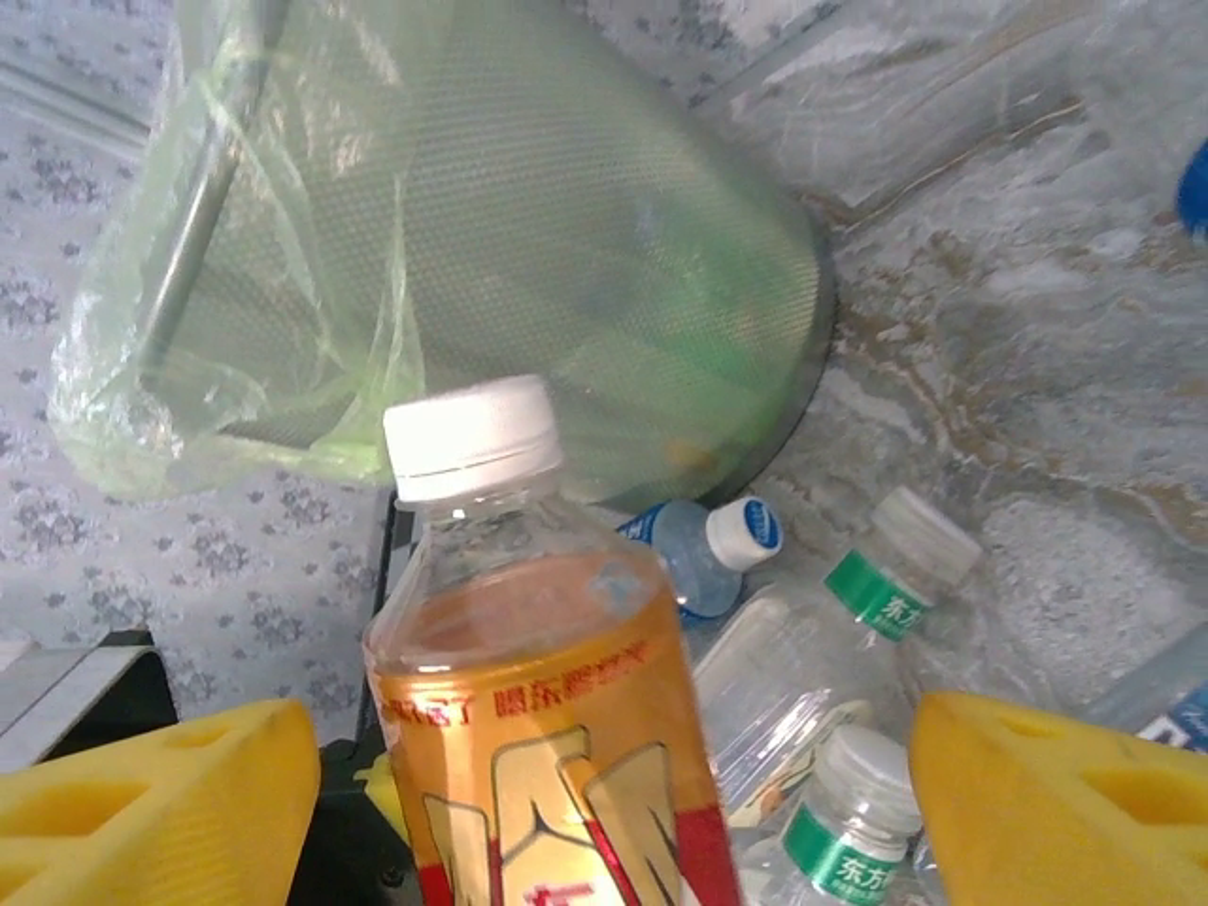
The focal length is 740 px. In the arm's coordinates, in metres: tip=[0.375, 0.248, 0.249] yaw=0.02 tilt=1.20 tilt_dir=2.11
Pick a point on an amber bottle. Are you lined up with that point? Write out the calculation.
Amber bottle: at (529, 737)
Where the gripper would land, going straight down: right of the picture
Error right in the picture ≈ -0.024 m
Error up in the picture ≈ 0.002 m
Picture right, in the arm's axes = (cos(yaw), sin(yaw)) = (cos(0.02), sin(0.02)) = (1.000, 0.020)
Picture up, in the arm's axes = (-sin(yaw), cos(yaw)) = (-0.020, 1.000)
Move = error right × picture right + error up × picture up = -0.024 × (1.000, 0.020) + 0.002 × (-0.020, 1.000) = (-0.024, 0.002) m
Goal = tip + move = (0.375, 0.248) + (-0.024, 0.002) = (0.351, 0.250) m
Distance to move = √((-0.024)² + 0.002²) = 0.024 m
Lined up (within 0.02 m)? 0.024 ≥ 0.02, so no
